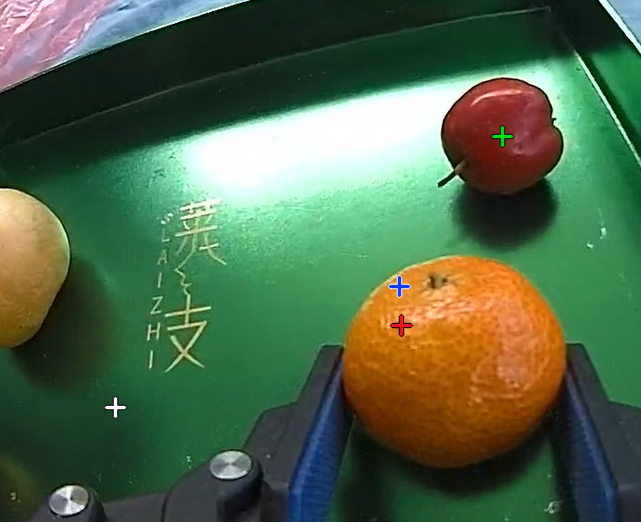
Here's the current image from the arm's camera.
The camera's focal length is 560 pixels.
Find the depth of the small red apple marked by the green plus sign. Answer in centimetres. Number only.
14.0
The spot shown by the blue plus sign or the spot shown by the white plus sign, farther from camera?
spot shown by the white plus sign
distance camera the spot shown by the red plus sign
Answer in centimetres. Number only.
10.2
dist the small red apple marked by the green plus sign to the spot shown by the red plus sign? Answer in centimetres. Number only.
6.7
